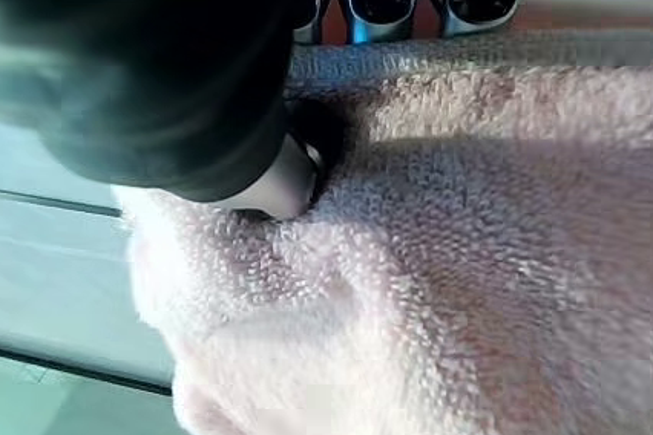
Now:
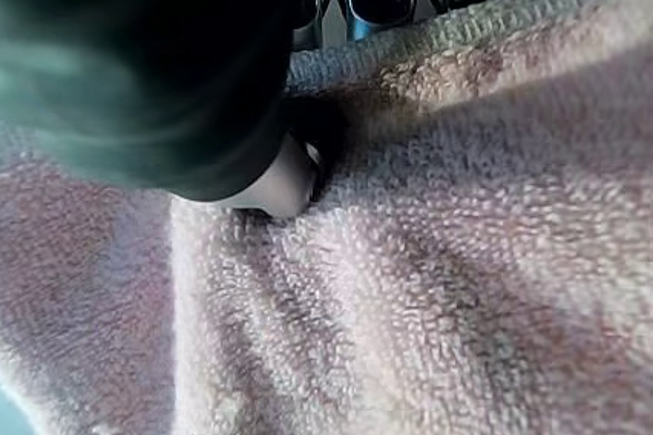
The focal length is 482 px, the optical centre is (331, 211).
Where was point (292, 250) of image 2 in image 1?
moved
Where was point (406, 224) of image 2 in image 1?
moved
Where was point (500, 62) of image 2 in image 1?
moved
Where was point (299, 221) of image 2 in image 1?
moved
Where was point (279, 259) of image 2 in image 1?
moved
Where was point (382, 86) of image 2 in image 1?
moved
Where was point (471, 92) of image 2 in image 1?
moved
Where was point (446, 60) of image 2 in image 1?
moved
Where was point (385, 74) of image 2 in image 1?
moved
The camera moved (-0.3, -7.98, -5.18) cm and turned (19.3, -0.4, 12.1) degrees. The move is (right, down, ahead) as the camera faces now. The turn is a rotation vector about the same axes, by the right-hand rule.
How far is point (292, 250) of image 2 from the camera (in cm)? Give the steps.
Match in image 1: it moved, so can't triangulate
Depth by eye ~ 9.1 cm
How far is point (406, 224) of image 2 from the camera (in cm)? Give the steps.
Match in image 1: it moved, so can't triangulate
Depth by eye ~ 8.3 cm
